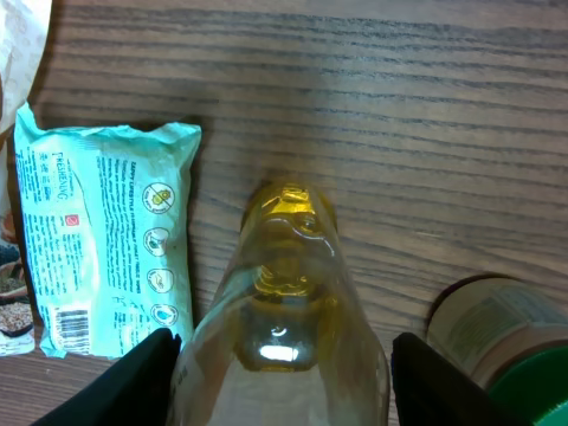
How much should the hand move in the plane perpendicular to the gripper's axis to point right at the snack pouch at (103, 175)?
A) left by 3.1 in, up by 0.8 in B) right by 3.1 in, up by 0.8 in
A) left by 3.1 in, up by 0.8 in
How much should the hand move in the plane perpendicular to the gripper's axis to point right at the bottle at (553, 376)?
A) right by 3.4 in, down by 1.3 in B) left by 3.4 in, up by 1.3 in C) right by 3.4 in, up by 1.3 in D) left by 3.4 in, down by 1.3 in
A) right by 3.4 in, down by 1.3 in
how much further does the gripper need to advance to be level with the bottle at (553, 376)
0.8 in.
How far ahead of the fingertips, in the direction they point, is the snack pouch at (103, 175)?
A) 6.3 in B) 3.0 in
B) 3.0 in
